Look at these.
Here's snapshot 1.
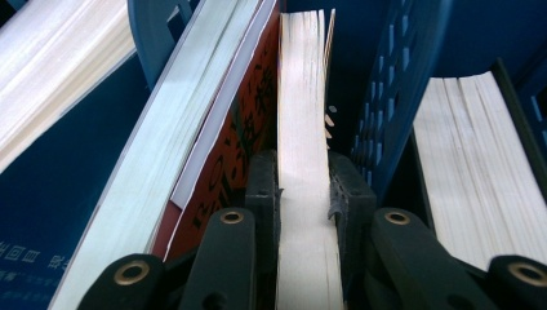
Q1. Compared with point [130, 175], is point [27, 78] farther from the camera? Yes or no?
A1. yes

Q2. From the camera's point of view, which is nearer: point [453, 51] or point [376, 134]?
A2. point [376, 134]

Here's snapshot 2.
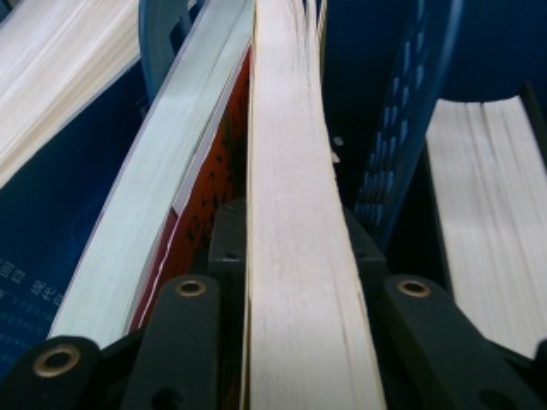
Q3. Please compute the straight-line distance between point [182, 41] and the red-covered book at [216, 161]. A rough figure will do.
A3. 6 cm

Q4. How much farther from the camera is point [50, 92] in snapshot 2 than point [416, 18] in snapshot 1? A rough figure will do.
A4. 3 cm

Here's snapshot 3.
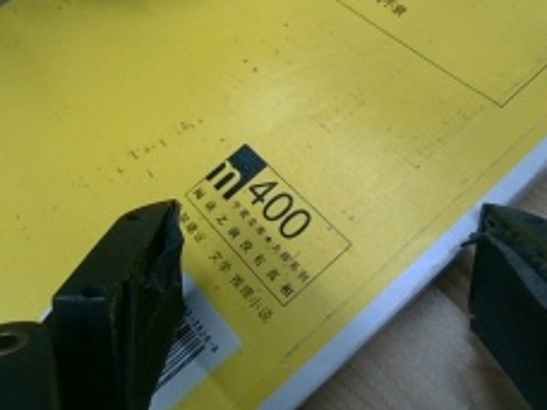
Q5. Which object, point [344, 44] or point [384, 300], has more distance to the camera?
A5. point [344, 44]

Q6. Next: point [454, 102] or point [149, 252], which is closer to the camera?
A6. point [149, 252]

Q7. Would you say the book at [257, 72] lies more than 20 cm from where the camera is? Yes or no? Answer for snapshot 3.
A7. no

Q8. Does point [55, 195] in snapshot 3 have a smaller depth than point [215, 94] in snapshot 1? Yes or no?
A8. no

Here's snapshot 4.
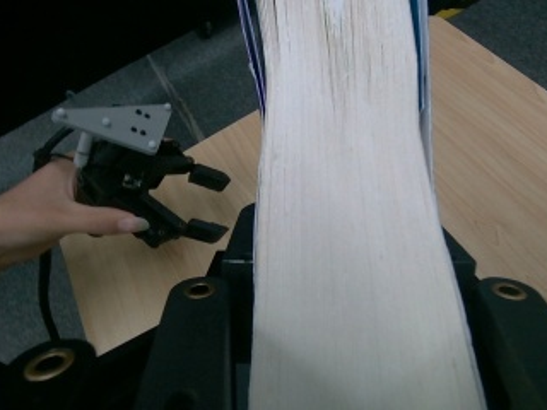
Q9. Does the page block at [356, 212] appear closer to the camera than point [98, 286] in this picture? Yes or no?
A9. yes

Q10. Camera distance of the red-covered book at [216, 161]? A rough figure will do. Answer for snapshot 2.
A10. 10 cm

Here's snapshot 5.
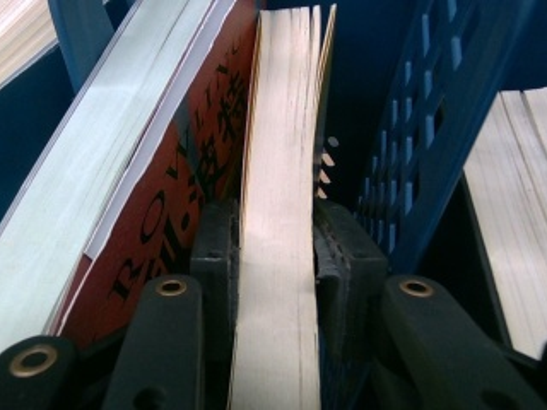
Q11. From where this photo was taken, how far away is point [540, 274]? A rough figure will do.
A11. 9 cm

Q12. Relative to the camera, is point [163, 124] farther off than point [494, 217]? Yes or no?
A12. no

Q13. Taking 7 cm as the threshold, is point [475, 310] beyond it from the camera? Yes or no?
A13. yes

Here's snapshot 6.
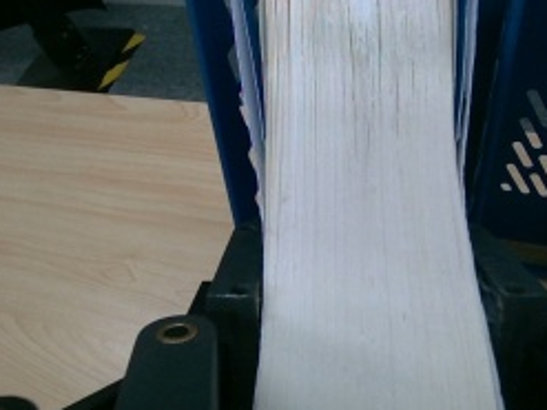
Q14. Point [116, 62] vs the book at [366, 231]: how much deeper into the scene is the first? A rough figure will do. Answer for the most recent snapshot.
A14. 149 cm

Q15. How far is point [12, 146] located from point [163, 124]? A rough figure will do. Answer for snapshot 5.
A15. 5 cm

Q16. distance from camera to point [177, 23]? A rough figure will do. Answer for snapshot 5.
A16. 9 cm

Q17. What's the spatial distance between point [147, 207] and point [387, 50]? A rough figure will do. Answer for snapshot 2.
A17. 15 cm

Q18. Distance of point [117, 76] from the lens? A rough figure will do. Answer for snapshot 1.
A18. 10 cm

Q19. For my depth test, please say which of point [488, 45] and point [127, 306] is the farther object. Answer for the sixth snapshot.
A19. point [127, 306]

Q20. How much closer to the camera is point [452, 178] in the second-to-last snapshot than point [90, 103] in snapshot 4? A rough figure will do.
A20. 145 cm

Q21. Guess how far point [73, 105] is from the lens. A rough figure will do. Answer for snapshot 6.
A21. 52 cm

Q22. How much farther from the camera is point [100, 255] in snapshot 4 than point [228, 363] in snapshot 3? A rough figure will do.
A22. 37 cm

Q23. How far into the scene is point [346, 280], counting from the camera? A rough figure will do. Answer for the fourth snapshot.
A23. 7 cm

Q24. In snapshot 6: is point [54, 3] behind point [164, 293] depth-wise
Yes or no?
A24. yes

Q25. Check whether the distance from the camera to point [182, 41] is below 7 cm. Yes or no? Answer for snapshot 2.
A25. no

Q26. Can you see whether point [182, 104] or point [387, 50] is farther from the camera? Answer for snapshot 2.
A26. point [387, 50]

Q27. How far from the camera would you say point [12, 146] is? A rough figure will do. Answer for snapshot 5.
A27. 9 cm

